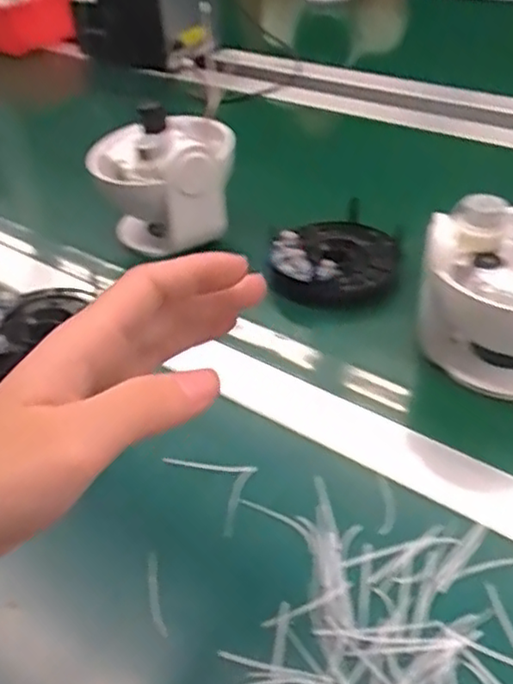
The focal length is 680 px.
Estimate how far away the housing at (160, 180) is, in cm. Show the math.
Edges: (154, 102), (154, 259)
Real span ≈ 13.0 cm
Span in pixels = 259 − 102 = 157 px
Distance = focal length × real span ÷ span in pixels = 680 × 13.0 ÷ 157 = 56.3 cm
